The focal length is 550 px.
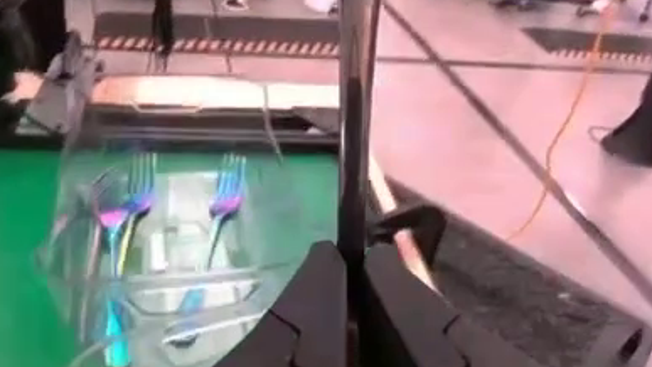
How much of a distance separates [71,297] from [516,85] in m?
2.955

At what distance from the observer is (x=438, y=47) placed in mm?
3292

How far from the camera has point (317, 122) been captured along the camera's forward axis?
63.3 cm

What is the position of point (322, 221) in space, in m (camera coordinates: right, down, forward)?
(-0.004, 0.035, 0.512)

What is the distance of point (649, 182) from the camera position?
2.403m

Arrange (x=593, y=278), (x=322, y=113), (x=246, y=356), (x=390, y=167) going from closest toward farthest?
(x=246, y=356)
(x=322, y=113)
(x=593, y=278)
(x=390, y=167)

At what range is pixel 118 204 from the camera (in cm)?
47.9

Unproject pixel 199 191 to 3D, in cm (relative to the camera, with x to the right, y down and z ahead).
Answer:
(-12.0, 0.7, 51.1)

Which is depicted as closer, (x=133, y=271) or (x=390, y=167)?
(x=133, y=271)

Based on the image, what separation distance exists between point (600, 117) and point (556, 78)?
422 mm

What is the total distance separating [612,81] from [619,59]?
423 mm

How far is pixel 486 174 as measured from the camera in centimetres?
224.5

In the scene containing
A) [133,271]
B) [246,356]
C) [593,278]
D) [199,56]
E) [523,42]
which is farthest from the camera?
[523,42]

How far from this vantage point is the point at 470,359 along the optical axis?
63 millimetres

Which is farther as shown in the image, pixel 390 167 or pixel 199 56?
pixel 199 56

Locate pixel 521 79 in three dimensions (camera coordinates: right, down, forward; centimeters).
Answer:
(108.4, -57.9, 309.3)

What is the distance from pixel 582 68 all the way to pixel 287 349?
3720 millimetres

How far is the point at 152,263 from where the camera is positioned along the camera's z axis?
0.422 meters

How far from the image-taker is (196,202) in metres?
0.494

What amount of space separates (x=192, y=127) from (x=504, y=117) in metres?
2.345

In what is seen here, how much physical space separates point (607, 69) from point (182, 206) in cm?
356.0

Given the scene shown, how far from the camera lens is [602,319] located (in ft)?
2.776

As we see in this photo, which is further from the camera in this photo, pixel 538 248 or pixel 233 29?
pixel 233 29
